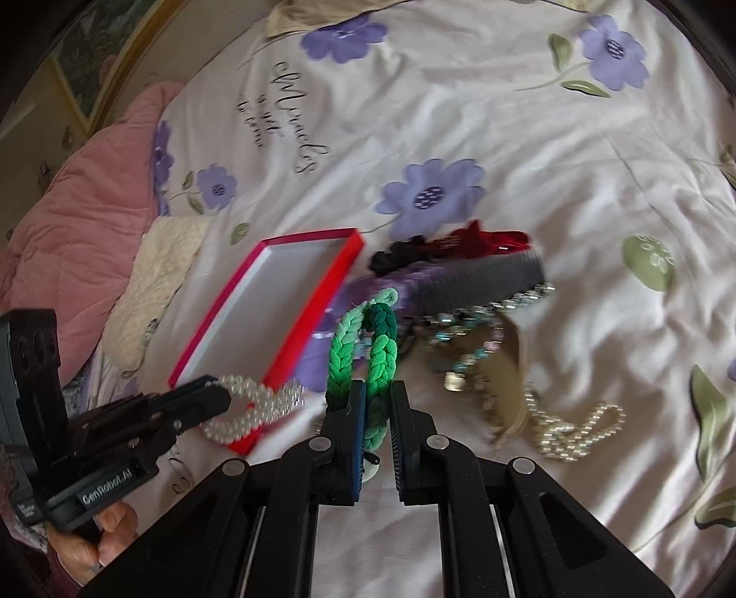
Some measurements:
Seen from the camera, of the grey comb near (483, 276) and the black scrunchie near (396, 258) the further one is the black scrunchie.
The distance between the lens and the red hair clip near (479, 241) is 0.198 m.
As for the floral bedsheet near (506, 138) and the spot at pixel (396, 555), the farther away is the floral bedsheet near (506, 138).
The picture puts the spot at pixel (395, 400) at a depth of 0.104 m.
The spot at pixel (343, 359) lies at roughly 0.127 m from the camera.
